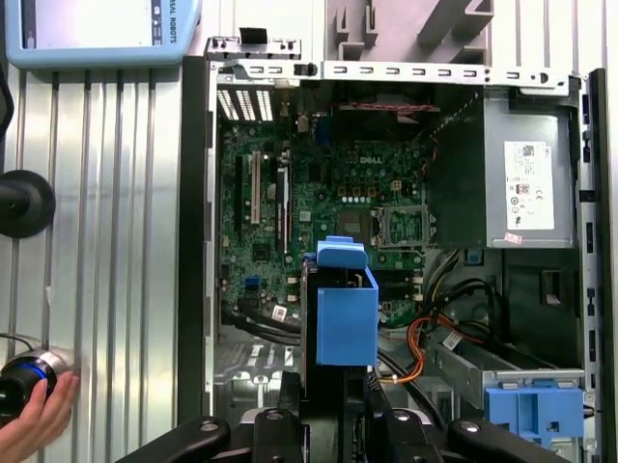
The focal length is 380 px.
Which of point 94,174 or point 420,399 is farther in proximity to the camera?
point 94,174

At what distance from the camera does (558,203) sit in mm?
332

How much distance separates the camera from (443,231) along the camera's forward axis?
0.421 m

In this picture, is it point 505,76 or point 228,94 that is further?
point 228,94

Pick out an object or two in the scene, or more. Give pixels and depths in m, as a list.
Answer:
- blue bracket [536, 410]: 0.313 m

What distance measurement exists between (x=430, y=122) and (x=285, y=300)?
0.819 ft

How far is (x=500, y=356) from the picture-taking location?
40.7 cm

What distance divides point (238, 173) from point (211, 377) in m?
0.241

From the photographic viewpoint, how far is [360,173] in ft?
1.534

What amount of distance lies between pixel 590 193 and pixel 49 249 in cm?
58.2

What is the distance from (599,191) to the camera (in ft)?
1.056

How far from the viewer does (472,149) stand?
354 mm

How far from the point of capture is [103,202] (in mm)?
468

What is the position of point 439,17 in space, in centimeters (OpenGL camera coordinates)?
(15.1, 25.2, -43.7)

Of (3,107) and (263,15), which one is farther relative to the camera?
(263,15)

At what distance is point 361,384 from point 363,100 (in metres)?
0.264

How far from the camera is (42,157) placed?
46.7cm

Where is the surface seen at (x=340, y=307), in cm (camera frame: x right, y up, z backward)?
(1.0, -2.3, -12.1)
